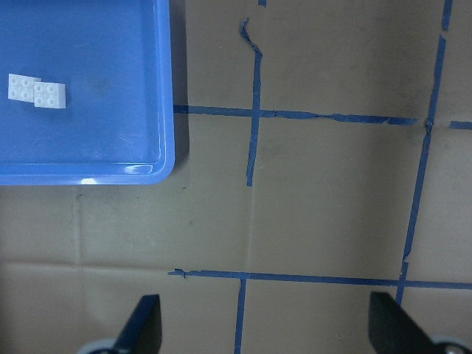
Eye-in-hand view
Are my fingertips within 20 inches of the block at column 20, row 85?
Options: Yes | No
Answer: Yes
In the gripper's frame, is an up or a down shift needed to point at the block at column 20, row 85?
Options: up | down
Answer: up
